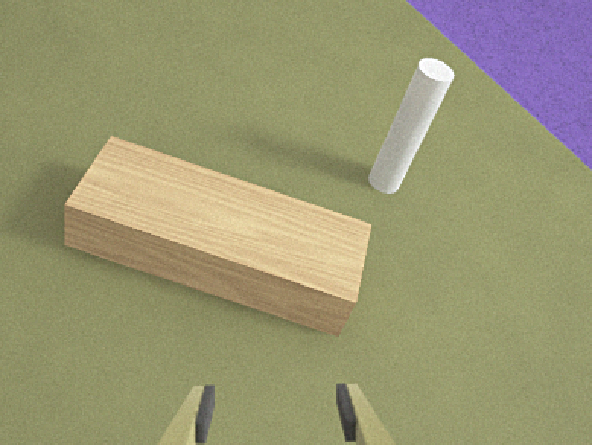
Q1. How far off is the block at pixel (218, 235) from the cylinder at pixel (410, 124)?
[a] 14.0cm [b] 7.0cm
A1. a

Q2. Is the block at pixel (218, 235) nearer than 70cm to the camera or not?
[a] Yes [b] No
A2. a

Q3. Tell me the distance from the camera to the point at (111, 305).
[a] 151.5cm [b] 71.9cm [c] 34.1cm
A3. c

Q4. Given the cylinder at pixel (410, 124) and the point at (318, 127), return the one closer to the camera.
[a] the point at (318, 127) [b] the cylinder at pixel (410, 124)
A4. b

Q5. Could you estimate how far the point at (454, 287) is from the camera?
[a] 40.8cm [b] 5.5cm [c] 20.9cm [d] 10.7cm
A5. a

Q6. Tell me how far into the scene the point at (463, 5) sits, measured from the camera.
[a] 519.2cm [b] 253.6cm [c] 2175.6cm [d] 1062.8cm
A6. b

Q7. What is the distance between the point at (175, 98) and the point at (585, 294), measured point to point?
[a] 13.3cm [b] 29.3cm [c] 43.6cm [d] 19.7cm
A7. b

Q8. Find the distance between the point at (428, 410) and the camera.
[a] 34.5cm [b] 75.0cm
A8. a

